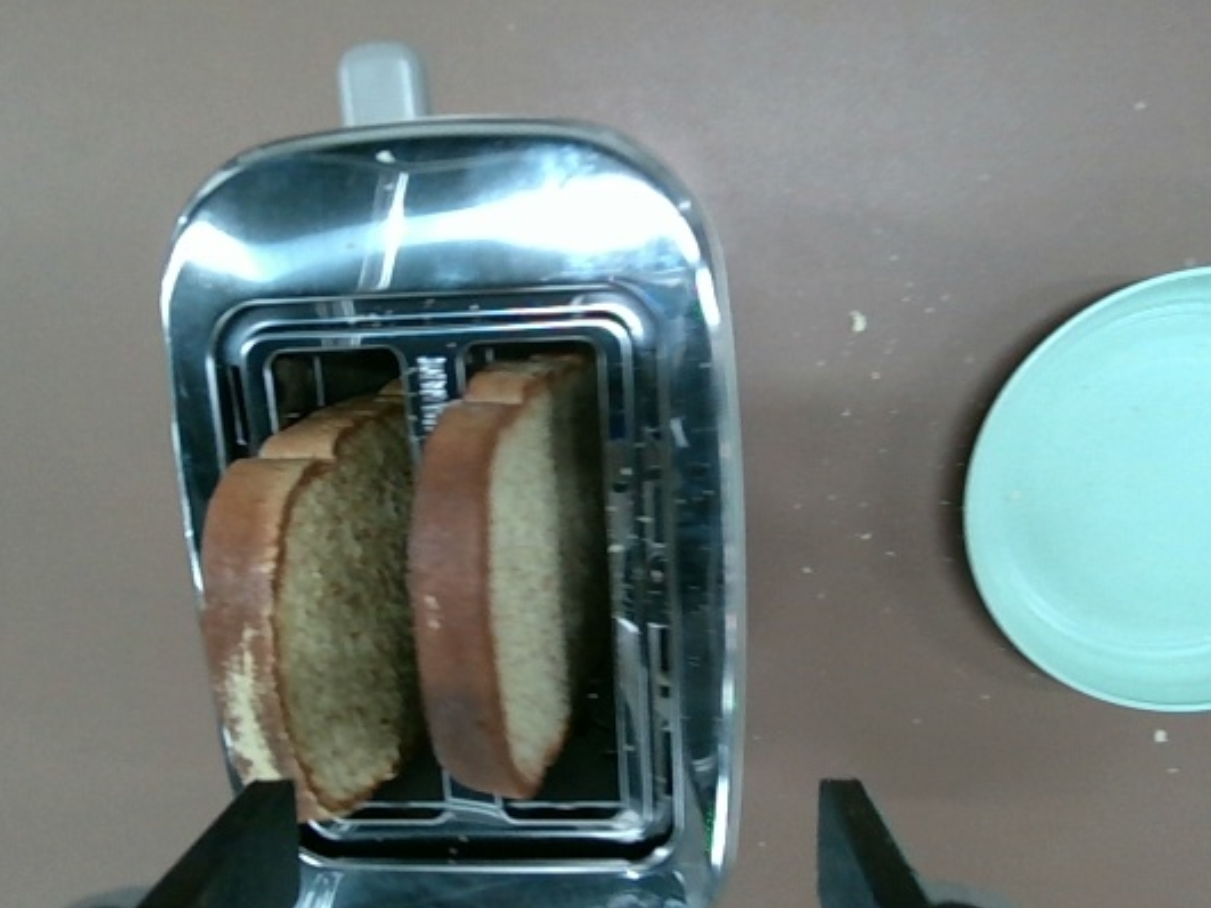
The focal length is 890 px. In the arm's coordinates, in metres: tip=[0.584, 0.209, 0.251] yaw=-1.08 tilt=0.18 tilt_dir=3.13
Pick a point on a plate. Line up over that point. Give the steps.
Plate: pixel (1152, 482)
Spot straight below the gripper: (604, 621)
Error right in the image ≈ 0.232 m
Error up in the image ≈ -0.008 m, after correcting for the viewing angle (in raw pixels, the point is above the landing spot)
Image right, in the arm's axes = (cos(yaw), sin(yaw)) = (cos(-1.08), sin(-1.08)) = (0.471, -0.882)
Image up, in the arm's axes = (-sin(yaw), cos(yaw)) = (0.882, 0.471)
Move = error right · image right + error up · image up = 0.232 · (0.471, -0.882) + (-0.008) · (0.882, 0.471) = (0.102, -0.208) m
Target = tip + move = (0.584, 0.209) + (0.102, -0.208) = (0.686, 0.001) m
Length of the move = √(0.102² + (-0.208)²) = 0.232 m
Already lined up (within 0.02 m)? 0.232 ≥ 0.02, so no
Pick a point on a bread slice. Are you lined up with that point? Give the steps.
Bread slice: pixel (509, 569)
Spot straight below the gripper: (604, 621)
Error right in the image ≈ -0.019 m
Error up in the image ≈ 0.026 m
Image right, in the arm's axes = (cos(yaw), sin(yaw)) = (cos(-1.08), sin(-1.08)) = (0.471, -0.882)
Image up, in the arm's axes = (-sin(yaw), cos(yaw)) = (0.882, 0.471)
Move = error right · image right + error up · image up = -0.019 · (0.471, -0.882) + 0.026 · (0.882, 0.471) = (0.014, 0.029) m
Target = tip + move = (0.584, 0.209) + (0.014, 0.029) = (0.598, 0.238) m
Length of the move = √(0.014² + 0.029²) = 0.032 m
Lined up (within 0.02 m)? 0.032 ≥ 0.02, so no
